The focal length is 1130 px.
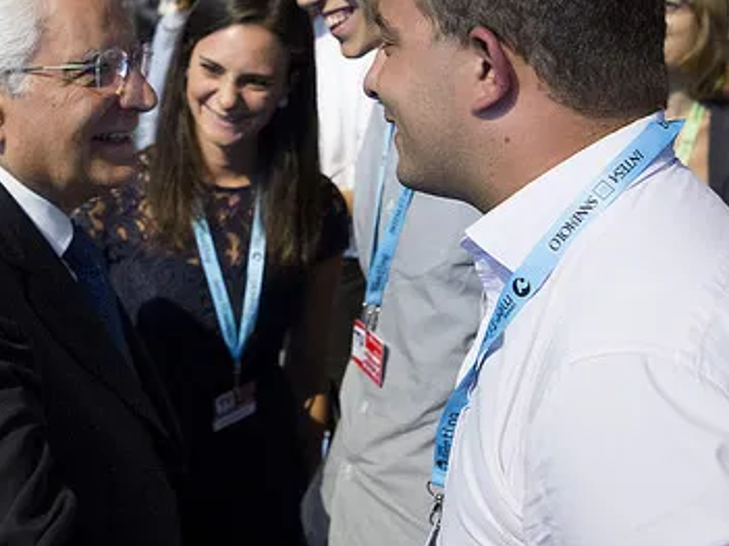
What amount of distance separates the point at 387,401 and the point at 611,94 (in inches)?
37.3

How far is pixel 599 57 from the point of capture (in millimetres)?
1147

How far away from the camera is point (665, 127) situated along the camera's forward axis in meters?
1.18

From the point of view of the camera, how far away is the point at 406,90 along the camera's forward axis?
4.16 ft

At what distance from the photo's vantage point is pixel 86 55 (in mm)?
1719

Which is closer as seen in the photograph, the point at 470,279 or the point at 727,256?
the point at 727,256

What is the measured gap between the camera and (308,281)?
2847 mm

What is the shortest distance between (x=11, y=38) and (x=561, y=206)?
0.92 meters

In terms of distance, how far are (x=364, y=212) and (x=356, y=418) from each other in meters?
0.50

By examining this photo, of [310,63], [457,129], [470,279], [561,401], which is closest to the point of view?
[561,401]

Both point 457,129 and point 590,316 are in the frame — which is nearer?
point 590,316

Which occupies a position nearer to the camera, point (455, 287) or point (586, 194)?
point (586, 194)

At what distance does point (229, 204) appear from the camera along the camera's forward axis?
273cm

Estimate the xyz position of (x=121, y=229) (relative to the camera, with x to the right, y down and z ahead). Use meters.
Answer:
(-0.57, -0.10, 2.65)

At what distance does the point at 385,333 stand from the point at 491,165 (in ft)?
2.74

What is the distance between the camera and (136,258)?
104 inches

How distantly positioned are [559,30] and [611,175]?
0.16 meters

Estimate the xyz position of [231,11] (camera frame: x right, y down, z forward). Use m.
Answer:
(-0.32, -0.63, 2.68)

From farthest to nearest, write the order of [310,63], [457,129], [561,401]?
[310,63] → [457,129] → [561,401]

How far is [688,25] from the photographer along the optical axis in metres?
3.35

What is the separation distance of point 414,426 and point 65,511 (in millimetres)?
752

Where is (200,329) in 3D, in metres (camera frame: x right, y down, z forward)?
(-0.38, 0.13, 2.62)

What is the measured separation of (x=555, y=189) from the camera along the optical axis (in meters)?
1.16
